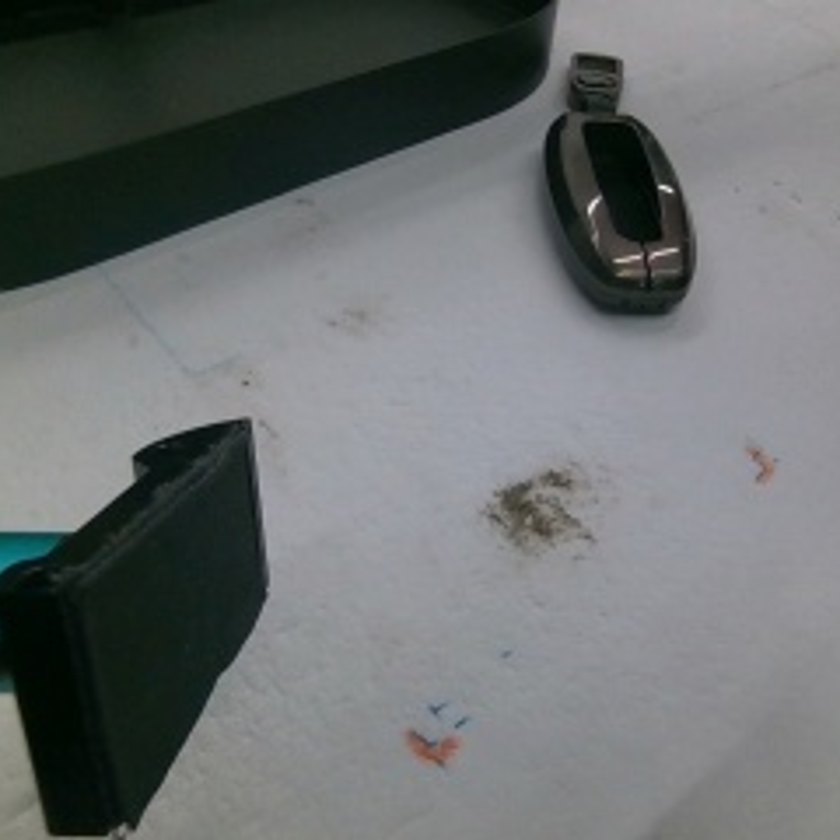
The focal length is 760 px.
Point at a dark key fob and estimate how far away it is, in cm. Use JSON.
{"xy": [614, 180], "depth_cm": 22.7}
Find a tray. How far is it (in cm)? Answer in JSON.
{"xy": [8, 134], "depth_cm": 24.0}
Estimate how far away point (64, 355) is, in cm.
18.4
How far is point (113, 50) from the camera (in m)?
0.281
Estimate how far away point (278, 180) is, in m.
0.230
